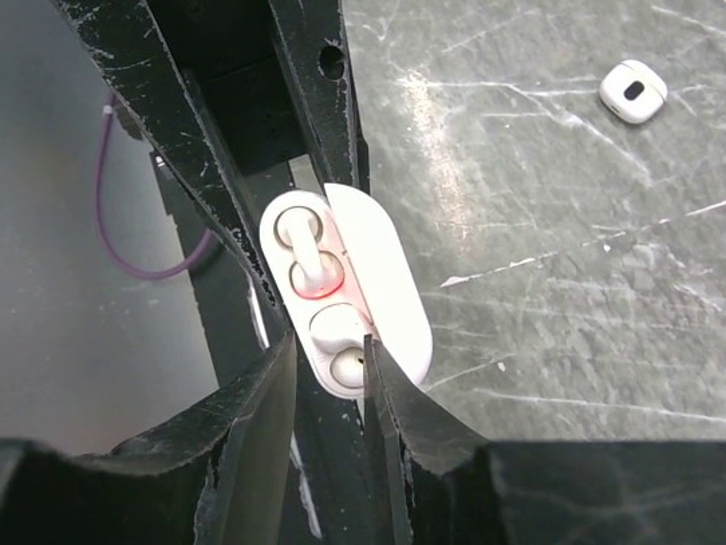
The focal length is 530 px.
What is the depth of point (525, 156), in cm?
48.3
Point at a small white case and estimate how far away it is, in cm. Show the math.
Position in the image: (632, 90)
Opposite edges: (612, 70), (655, 113)
Size in pixels = sqrt((655 - 612)^2 + (113 - 70)^2) = 61 px
Actual size: about 5.3 cm
Depth = focal length * actual size / size in pixels = 530 * 5.3 / 61 = 46.0 cm
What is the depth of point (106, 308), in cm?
50.3
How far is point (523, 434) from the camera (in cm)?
46.6
